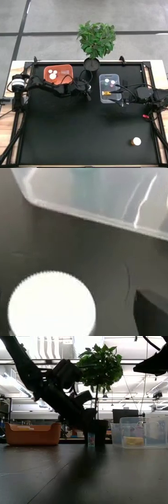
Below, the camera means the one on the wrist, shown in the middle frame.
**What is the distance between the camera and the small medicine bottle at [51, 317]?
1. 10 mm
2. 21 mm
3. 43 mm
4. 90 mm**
4. 90 mm

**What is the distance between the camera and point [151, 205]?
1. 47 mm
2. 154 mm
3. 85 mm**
2. 154 mm

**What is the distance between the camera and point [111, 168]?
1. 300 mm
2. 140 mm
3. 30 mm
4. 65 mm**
2. 140 mm

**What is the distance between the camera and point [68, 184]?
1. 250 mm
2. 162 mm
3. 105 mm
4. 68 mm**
2. 162 mm

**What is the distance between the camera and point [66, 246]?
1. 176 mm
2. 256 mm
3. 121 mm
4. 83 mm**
1. 176 mm

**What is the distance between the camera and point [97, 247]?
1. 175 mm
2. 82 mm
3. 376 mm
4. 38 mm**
1. 175 mm

